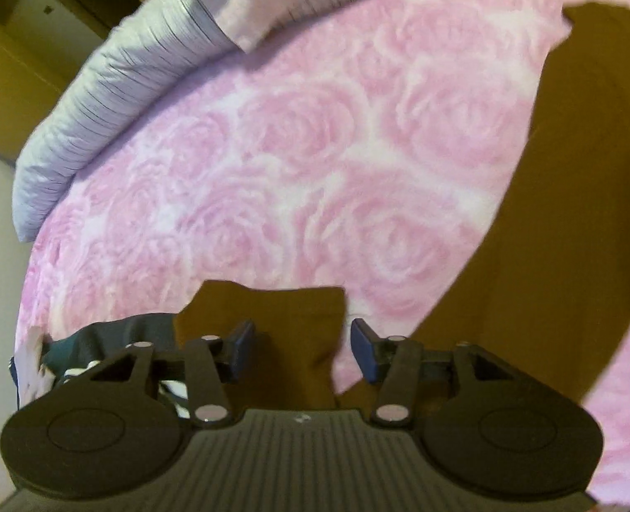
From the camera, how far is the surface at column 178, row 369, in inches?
Around 3.4 inches

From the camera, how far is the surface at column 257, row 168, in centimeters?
Around 25.9 centimeters

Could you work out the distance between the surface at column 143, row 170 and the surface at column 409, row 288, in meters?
Around 0.361 meters

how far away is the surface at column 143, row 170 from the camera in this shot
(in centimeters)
Around 35.6 centimeters

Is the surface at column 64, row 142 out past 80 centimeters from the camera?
No

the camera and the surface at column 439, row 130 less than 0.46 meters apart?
Yes

